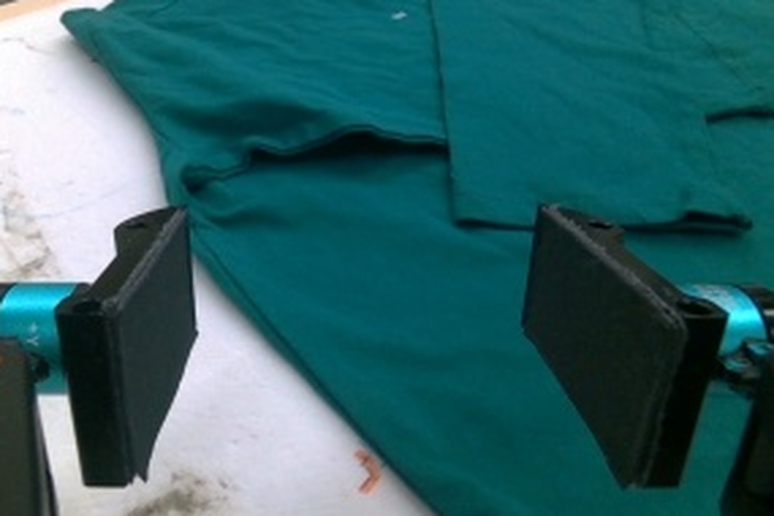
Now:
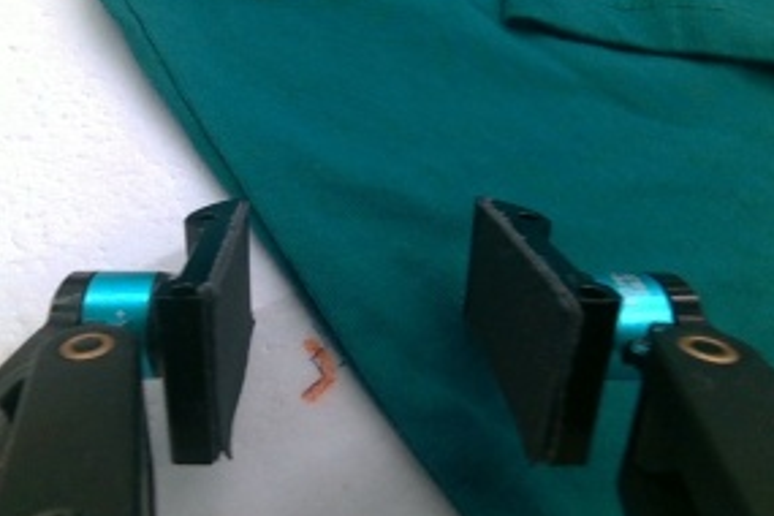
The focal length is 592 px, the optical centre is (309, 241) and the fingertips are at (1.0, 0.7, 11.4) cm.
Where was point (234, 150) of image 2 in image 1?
[290, 331]
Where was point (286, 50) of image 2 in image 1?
[313, 262]
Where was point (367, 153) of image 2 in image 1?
[379, 322]
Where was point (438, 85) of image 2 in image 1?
[418, 272]
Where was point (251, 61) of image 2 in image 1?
[291, 272]
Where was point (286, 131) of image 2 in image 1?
[322, 315]
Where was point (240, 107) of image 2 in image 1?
[289, 303]
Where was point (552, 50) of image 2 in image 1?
[491, 237]
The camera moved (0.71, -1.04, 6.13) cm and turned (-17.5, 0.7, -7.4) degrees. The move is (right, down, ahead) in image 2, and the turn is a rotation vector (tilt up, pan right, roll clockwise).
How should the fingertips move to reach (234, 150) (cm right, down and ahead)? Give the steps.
Same point in image 1: (290, 331)
Lens distortion: small
With the camera's turn undone = (290, 331) rotated by (17.5, -0.7, 7.4) degrees = (283, 146)
Parallax in x = 283 - 234 = 49 px
Pixels from centre = 283 - 309 = -26 px
Depth = (focal length * move right - pixels from centre * move ahead) / parallax = (592 * 0.71 - (-26) * 6.13) / 49 = (420.32 - (-159.38)) / 49 = 579.7 / 49 = 11.8 cm
Right of the camera = (x - centre x) * depth / focal length = (234 - 309) * 11.8 / 592 = -1.5 cm
Down from the camera = (y - centre y) * depth / focal length = (150 - 241) * 11.8 / 592 = -1.8 cm
Offset = (right, down, depth) - fingertips = (-1.5, -1.8, 11.8) - (1.0, 0.7, 11.4) = (-2.5, -2.5, 0.4) cm
Between the fingers? no
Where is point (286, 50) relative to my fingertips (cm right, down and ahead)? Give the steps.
Same point in image 1: (313, 262)
Lens distortion: small
With the camera's turn undone = (313, 262) rotated by (17.5, -0.7, 7.4) degrees = (315, 78)
Parallax in x = 315 - 286 = 29 px
Pixels from centre = 315 - 309 = 6 px
Depth = (focal length * move right - pixels from centre * move ahead) / parallax = (592 * 0.71 - 6 * 6.13) / 29 = (420.32 - 36.78) / 29 = 383.54 / 29 = 13.2 cm
Right of the camera = (x - centre x) * depth / focal length = (286 - 309) * 13.2 / 592 = -0.5 cm
Down from the camera = (y - centre y) * depth / focal length = (50 - 241) * 13.2 / 592 = -4.3 cm
Offset = (right, down, depth) - fingertips = (-0.5, -4.3, 13.2) - (1.0, 0.7, 11.4) = (-1.5, -5.0, 1.8) cm
Between the fingers? no
